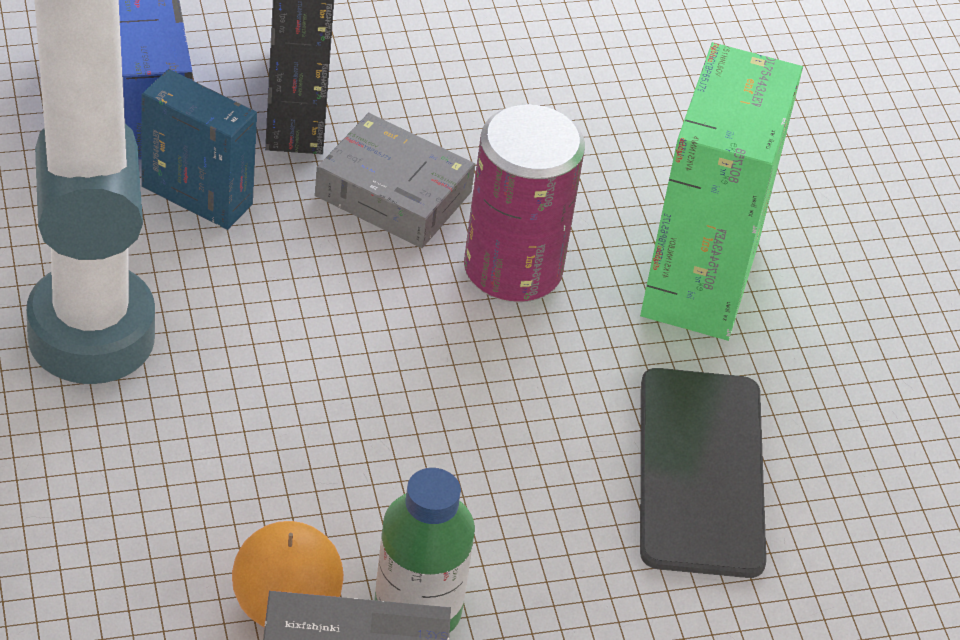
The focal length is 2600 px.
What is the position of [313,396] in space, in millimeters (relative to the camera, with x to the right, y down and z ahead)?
(-104, 48, 1628)

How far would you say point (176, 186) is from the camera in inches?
67.57

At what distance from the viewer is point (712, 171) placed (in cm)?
159.4

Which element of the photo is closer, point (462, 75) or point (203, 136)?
point (203, 136)

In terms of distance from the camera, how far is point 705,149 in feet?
5.192

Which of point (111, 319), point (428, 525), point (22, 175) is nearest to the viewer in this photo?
point (428, 525)

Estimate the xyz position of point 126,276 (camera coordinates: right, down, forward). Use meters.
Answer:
(-0.216, -0.027, 1.592)

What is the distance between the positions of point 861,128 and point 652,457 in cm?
36.2

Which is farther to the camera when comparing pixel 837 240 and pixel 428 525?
pixel 837 240

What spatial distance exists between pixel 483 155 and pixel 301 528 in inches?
11.08

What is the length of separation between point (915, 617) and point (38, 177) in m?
0.584

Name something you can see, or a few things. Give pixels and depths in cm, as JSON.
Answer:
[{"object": "box", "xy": [394, 180], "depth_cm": 172.4}, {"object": "can", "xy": [523, 202], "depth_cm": 162.6}]

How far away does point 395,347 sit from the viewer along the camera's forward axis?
5.455 ft

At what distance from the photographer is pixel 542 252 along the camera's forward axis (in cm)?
166.3

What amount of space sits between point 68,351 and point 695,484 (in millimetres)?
393

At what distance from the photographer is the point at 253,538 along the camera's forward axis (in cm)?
148.5

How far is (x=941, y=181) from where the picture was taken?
5.961 feet

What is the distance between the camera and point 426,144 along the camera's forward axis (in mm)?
1750
